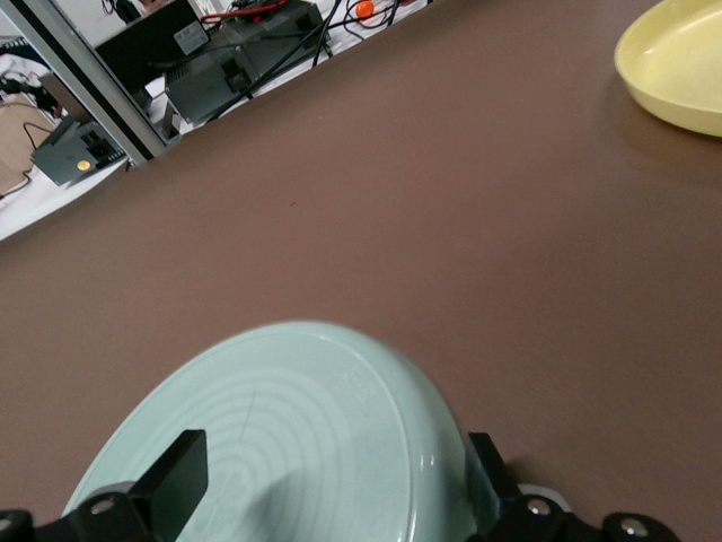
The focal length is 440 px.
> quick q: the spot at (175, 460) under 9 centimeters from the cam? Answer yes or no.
no
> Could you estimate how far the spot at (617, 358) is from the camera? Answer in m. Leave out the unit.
0.158
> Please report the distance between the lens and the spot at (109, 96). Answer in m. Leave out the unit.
0.499
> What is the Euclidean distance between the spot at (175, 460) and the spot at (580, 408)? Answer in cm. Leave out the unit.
13.3
